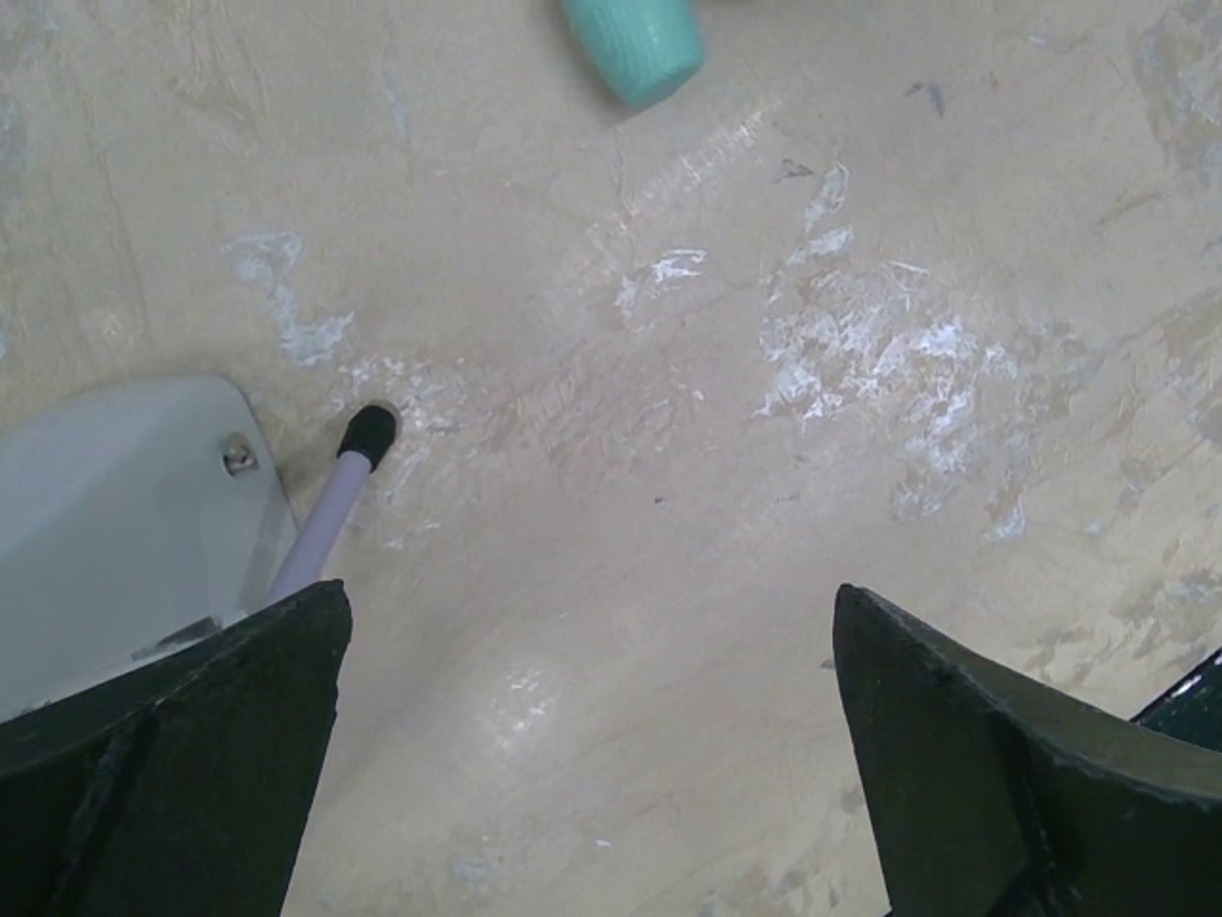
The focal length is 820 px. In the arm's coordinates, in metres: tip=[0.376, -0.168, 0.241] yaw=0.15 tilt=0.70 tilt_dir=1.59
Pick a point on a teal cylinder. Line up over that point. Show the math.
Teal cylinder: at (625, 52)
Going straight down, the gripper lands at: (558, 447)
Offset right in the image ~ 0.025 m
Offset up in the image ~ 0.155 m
Image right, in the arm's axes = (cos(yaw), sin(yaw)) = (cos(0.15), sin(0.15)) = (0.989, 0.149)
Image up, in the arm's axes = (-sin(yaw), cos(yaw)) = (-0.149, 0.989)
Move = offset right * image right + offset up * image up = 0.025 * (0.989, 0.149) + 0.155 * (-0.149, 0.989) = (0.002, 0.157) m
Goal = tip + move = (0.376, -0.168) + (0.002, 0.157) = (0.378, -0.011) m
Length of the move = sqrt(0.002**2 + 0.157**2) = 0.157 m
Lined up before moving (within 0.02 m)? 0.157 >= 0.02, so no
